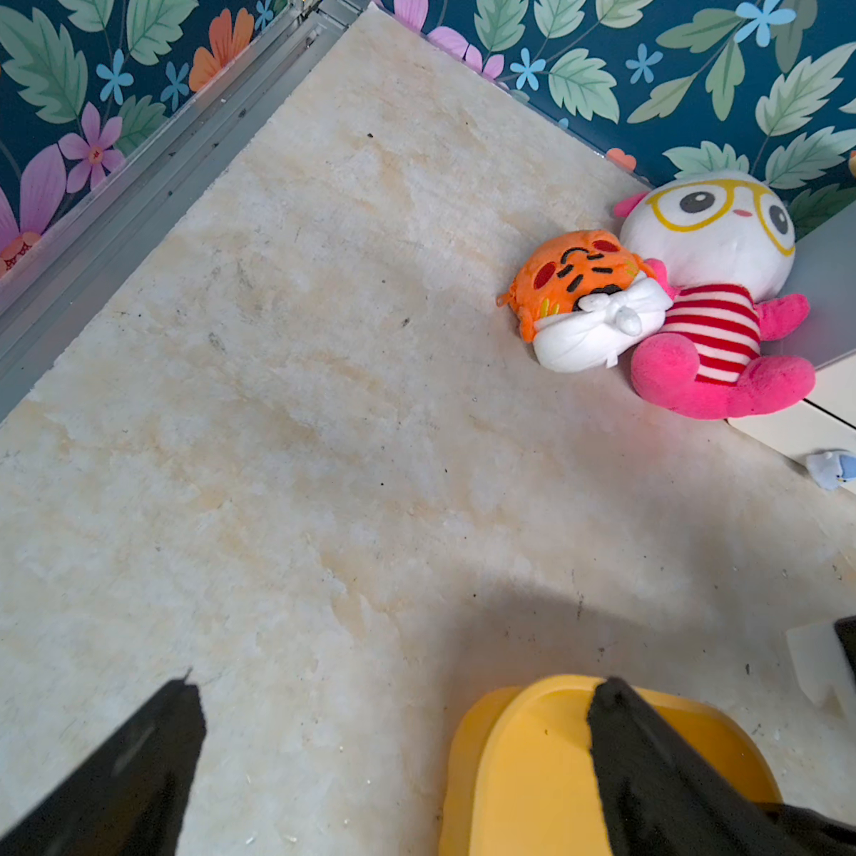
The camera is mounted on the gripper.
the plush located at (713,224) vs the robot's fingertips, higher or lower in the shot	higher
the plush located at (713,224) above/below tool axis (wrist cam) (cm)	up 5.5
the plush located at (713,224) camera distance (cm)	35.0
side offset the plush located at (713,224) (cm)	right 22.5
